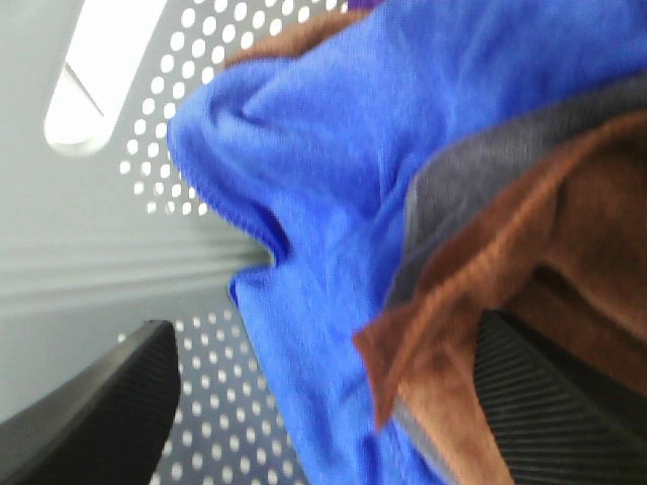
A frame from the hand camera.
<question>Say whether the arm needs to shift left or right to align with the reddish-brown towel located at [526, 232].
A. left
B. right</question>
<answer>B</answer>
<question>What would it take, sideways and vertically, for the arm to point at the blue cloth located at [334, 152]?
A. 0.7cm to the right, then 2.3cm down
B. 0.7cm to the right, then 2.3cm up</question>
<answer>B</answer>
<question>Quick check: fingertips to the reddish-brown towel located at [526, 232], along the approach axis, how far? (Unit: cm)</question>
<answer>1.5cm</answer>
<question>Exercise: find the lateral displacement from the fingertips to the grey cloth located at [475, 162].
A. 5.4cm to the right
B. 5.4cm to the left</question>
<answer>A</answer>
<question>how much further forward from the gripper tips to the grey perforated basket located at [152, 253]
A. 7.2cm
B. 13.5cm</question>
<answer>B</answer>
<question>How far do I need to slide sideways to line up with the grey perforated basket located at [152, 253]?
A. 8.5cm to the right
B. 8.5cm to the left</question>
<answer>B</answer>
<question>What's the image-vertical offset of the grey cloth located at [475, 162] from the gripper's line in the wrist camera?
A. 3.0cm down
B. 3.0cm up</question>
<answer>B</answer>
